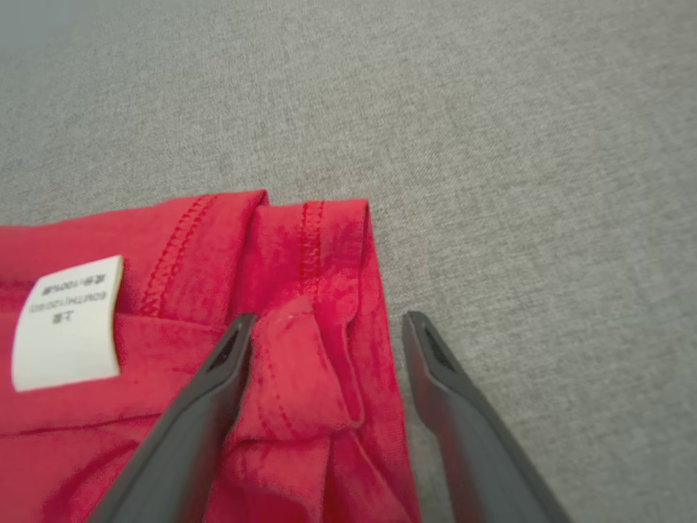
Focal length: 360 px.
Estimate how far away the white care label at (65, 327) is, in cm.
9.0
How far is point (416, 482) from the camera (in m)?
0.081
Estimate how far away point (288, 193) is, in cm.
11.8
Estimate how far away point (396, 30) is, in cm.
14.5
